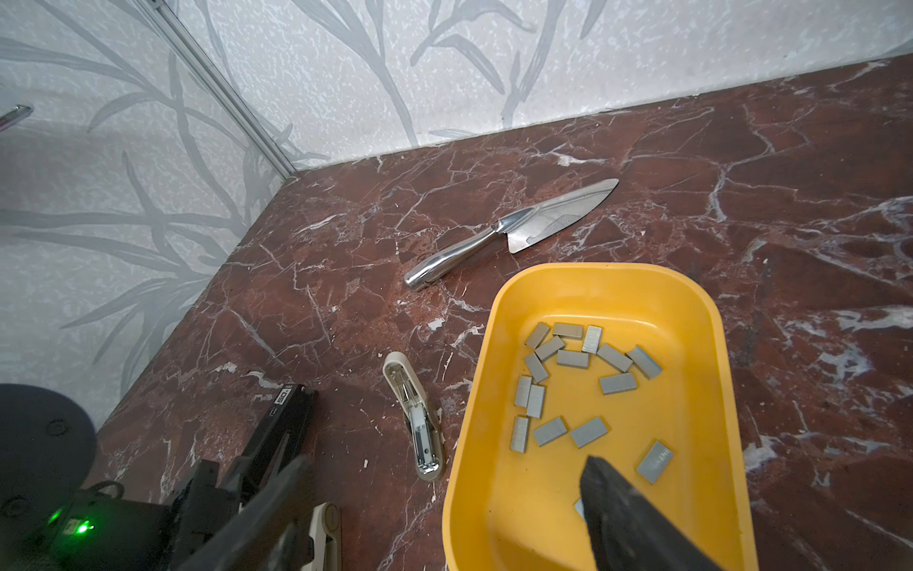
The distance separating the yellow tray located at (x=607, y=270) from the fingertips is 24.1 centimeters.
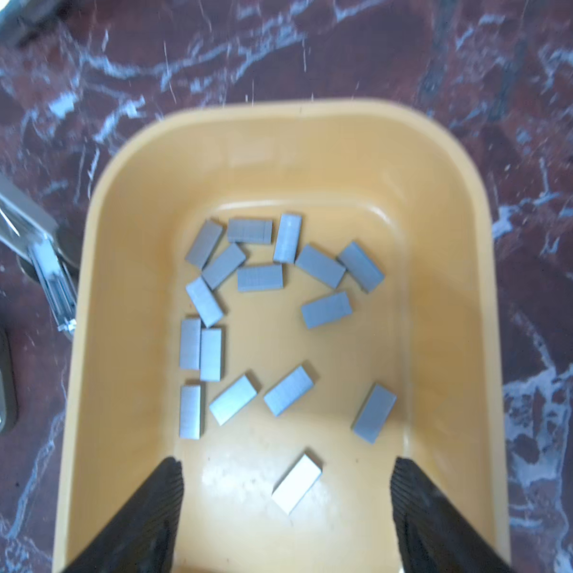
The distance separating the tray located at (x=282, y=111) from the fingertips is 12.8 centimeters.
